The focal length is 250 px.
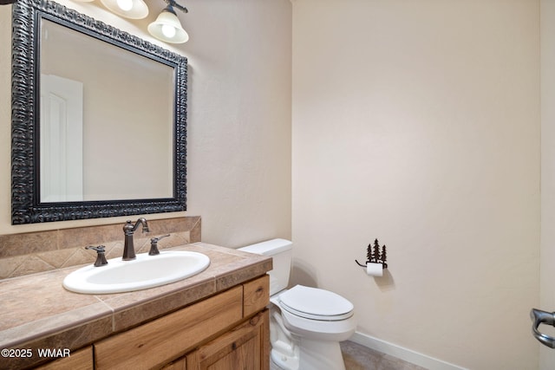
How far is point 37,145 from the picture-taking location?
94cm

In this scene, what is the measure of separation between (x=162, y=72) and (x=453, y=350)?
2.39m

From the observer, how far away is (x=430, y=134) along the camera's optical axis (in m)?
1.65

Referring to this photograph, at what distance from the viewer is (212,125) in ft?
5.16

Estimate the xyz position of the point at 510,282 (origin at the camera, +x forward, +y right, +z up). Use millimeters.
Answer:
(1438, 1329, -559)

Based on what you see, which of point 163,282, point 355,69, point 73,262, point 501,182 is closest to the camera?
point 163,282

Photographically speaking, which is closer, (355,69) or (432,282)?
(432,282)

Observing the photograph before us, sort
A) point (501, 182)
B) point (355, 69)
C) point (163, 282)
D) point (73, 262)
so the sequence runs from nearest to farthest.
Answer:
point (163, 282)
point (73, 262)
point (501, 182)
point (355, 69)

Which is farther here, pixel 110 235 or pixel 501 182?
pixel 501 182

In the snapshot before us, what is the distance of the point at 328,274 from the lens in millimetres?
2088

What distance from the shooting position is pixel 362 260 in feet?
6.28

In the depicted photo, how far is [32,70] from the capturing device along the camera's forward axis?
3.05 feet

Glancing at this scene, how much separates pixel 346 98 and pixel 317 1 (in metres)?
0.90

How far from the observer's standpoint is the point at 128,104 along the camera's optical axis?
122 cm

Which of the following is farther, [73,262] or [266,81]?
[266,81]

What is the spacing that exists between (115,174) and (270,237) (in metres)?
1.20

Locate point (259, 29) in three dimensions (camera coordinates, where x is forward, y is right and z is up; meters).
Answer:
(1.93, -0.14, 1.20)

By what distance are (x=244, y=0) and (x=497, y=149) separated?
1.91 m

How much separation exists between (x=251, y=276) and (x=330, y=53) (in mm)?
1869

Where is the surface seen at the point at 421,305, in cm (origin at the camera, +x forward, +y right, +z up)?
(169, 96, -81)

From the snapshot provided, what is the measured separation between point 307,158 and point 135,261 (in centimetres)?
153

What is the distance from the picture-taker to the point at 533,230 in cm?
138

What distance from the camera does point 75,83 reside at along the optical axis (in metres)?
1.05
